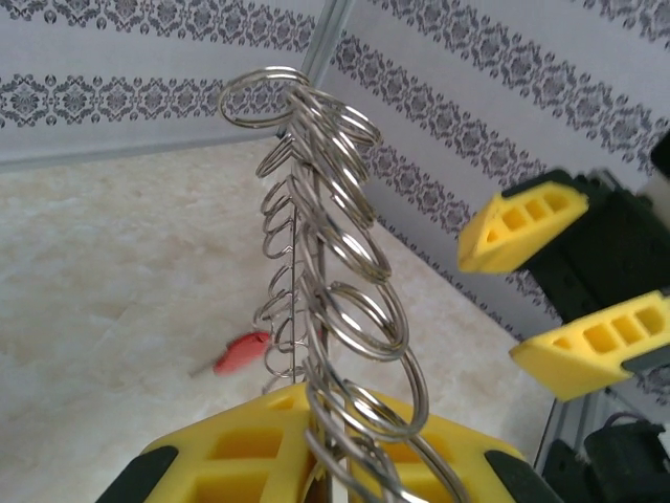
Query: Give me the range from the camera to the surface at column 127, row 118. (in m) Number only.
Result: 0.633
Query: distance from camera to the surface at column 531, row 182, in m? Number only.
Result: 0.193
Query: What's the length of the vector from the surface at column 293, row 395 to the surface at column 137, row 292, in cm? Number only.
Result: 43.3
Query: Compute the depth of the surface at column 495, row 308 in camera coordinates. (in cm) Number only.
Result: 78.3
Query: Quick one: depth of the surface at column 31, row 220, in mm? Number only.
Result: 474
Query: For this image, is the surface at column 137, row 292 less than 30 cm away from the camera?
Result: no
